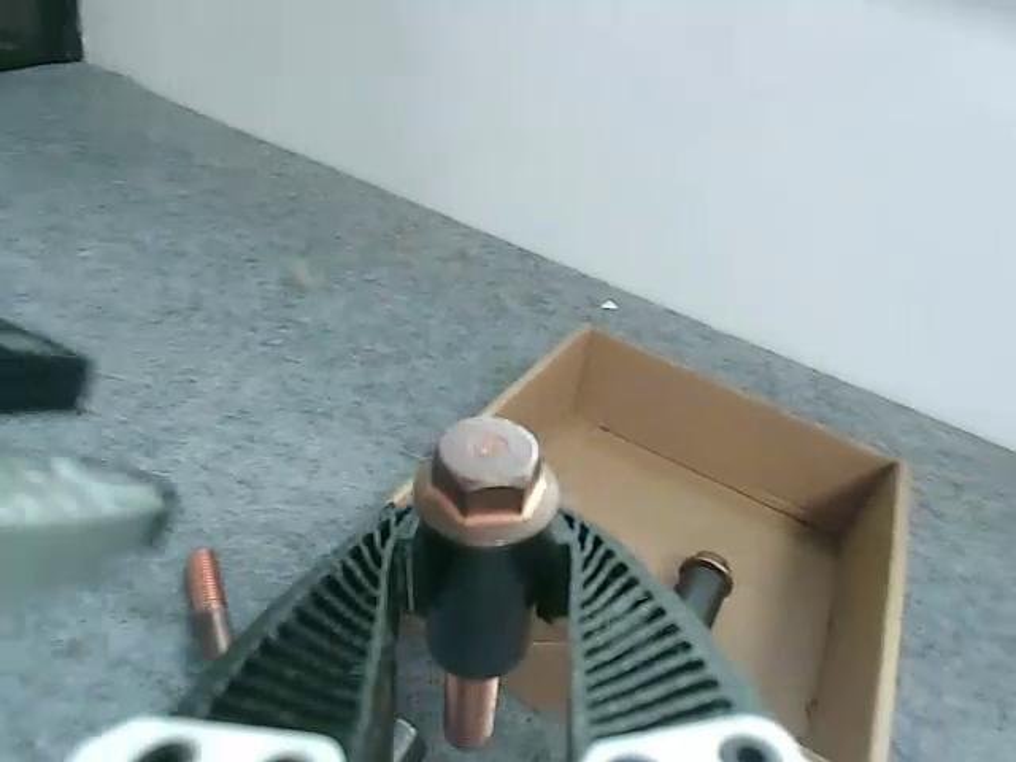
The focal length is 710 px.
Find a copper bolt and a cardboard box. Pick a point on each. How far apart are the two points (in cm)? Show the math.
Copper bolt: pixel (470, 699), depth ~ 13.1 cm
Cardboard box: pixel (683, 464), depth ~ 34.2 cm
Difference in the image plane ~ 8.7 cm
Depth difference = 34.2 - 13.1 = 21.1 cm
Total distance = sqrt(difference in the image plane**2 + depth difference**2) = sqrt(8.7**2 + 21.1**2) = 22.8 cm
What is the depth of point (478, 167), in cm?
50.8
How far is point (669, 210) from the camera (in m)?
0.455
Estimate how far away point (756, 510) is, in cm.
32.7
